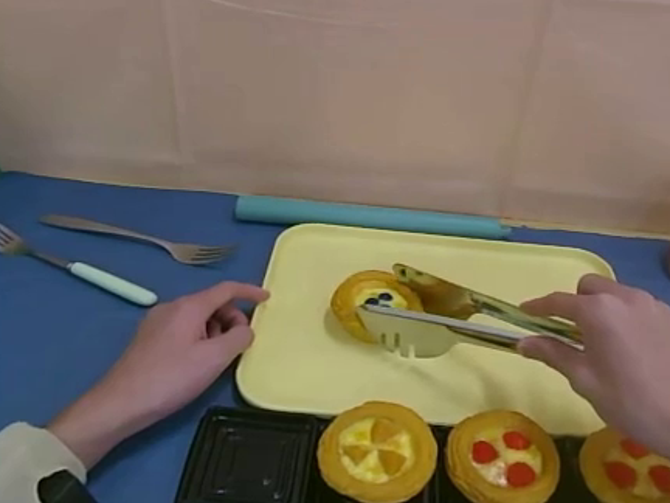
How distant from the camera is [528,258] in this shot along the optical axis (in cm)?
68.8

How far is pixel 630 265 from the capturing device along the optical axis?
2.301 ft

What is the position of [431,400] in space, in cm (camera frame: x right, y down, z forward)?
(7.3, 12.1, 57.3)

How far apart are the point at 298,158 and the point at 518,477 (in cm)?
38.0

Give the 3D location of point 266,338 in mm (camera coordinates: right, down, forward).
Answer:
(-51, 72, 600)

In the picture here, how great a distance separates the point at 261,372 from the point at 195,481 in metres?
0.094

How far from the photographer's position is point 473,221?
2.388ft

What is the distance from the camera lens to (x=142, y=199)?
0.747m

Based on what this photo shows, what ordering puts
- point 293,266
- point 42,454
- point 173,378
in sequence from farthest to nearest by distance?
point 293,266
point 173,378
point 42,454

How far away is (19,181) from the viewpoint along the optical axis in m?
0.760

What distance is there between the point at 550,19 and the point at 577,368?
326 mm

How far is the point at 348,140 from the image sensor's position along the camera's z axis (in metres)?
0.696

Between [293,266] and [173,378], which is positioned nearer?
[173,378]

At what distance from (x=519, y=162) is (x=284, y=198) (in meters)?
0.234

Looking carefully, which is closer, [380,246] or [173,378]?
[173,378]

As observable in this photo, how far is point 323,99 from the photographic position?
664 mm

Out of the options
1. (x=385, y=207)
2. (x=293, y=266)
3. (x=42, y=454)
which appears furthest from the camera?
(x=385, y=207)

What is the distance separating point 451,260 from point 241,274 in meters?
0.187

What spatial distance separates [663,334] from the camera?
0.418 metres

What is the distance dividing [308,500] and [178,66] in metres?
0.399

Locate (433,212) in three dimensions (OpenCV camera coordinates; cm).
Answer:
(9.9, -4.3, 74.2)

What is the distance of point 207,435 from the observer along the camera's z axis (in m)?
0.533
